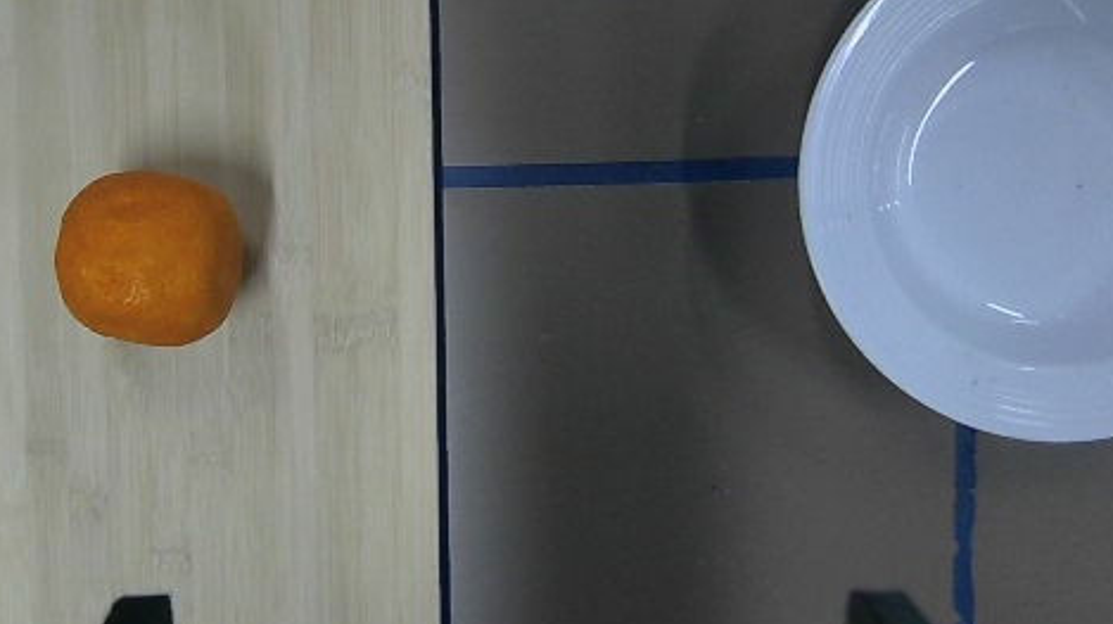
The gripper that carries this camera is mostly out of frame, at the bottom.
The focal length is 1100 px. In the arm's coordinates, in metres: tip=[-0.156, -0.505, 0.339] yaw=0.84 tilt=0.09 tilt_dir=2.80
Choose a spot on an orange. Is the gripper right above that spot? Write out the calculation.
Orange: at (153, 245)
Going straight down, the gripper lands at: (475, 333)
Offset right in the picture ≈ -0.125 m
Offset up in the picture ≈ 0.045 m
Picture right, in the arm's axes = (cos(yaw), sin(yaw)) = (cos(0.84), sin(0.84)) = (0.667, 0.745)
Picture up, in the arm's axes = (-sin(yaw), cos(yaw)) = (-0.745, 0.667)
Move = offset right * picture right + offset up * picture up = -0.125 * (0.667, 0.745) + 0.045 * (-0.745, 0.667) = (-0.117, -0.063) m
Target = tip + move = (-0.156, -0.505) + (-0.117, -0.063) = (-0.273, -0.568) m
Distance to move = sqrt((-0.117)^2 + (-0.063)^2) = 0.133 m
Lined up (within 0.02 m)? 0.133 >= 0.02, so no
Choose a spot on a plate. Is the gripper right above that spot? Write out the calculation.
Plate: at (986, 153)
Going straight down, the gripper lands at: (475, 333)
Offset right in the picture ≈ 0.226 m
Offset up in the picture ≈ 0.078 m
Picture right, in the arm's axes = (cos(yaw), sin(yaw)) = (cos(0.84), sin(0.84)) = (0.667, 0.745)
Picture up, in the arm's axes = (-sin(yaw), cos(yaw)) = (-0.745, 0.667)
Move = offset right * picture right + offset up * picture up = 0.226 * (0.667, 0.745) + 0.078 * (-0.745, 0.667) = (0.093, 0.220) m
Target = tip + move = (-0.156, -0.505) + (0.093, 0.220) = (-0.063, -0.285) m
Distance to move = sqrt(0.093^2 + 0.220^2) = 0.239 m
Lined up (within 0.02 m)? 0.239 >= 0.02, so no
